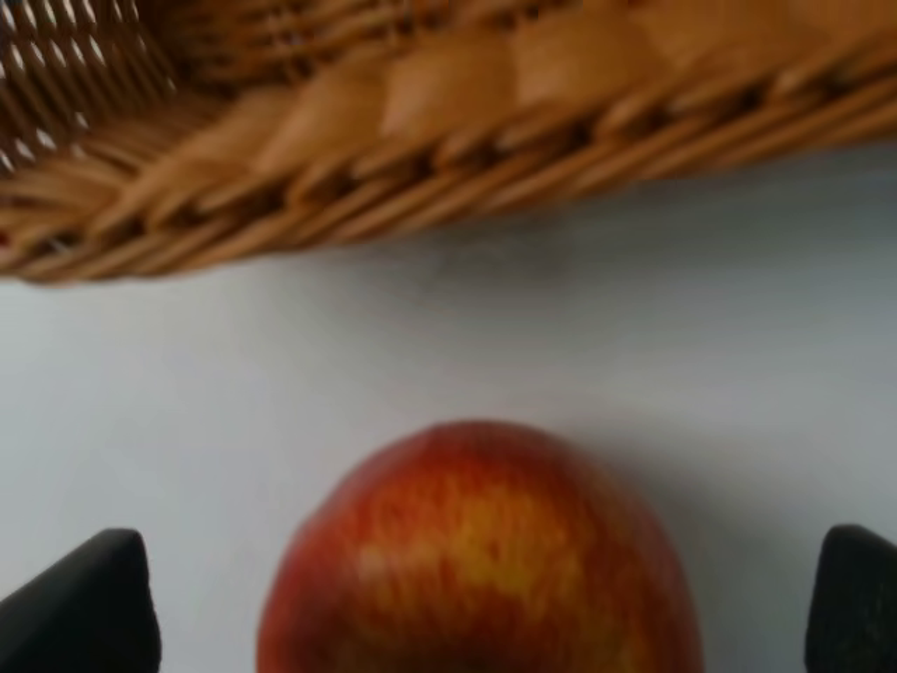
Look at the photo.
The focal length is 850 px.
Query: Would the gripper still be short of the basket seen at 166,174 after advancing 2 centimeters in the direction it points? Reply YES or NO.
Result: YES.
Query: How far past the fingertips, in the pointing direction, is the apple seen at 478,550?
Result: 0.7 centimeters.
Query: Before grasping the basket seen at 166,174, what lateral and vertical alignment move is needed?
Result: Left 4.9 centimeters; up 4.4 centimeters.
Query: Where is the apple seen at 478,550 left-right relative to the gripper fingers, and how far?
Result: Right 0.2 centimeters.
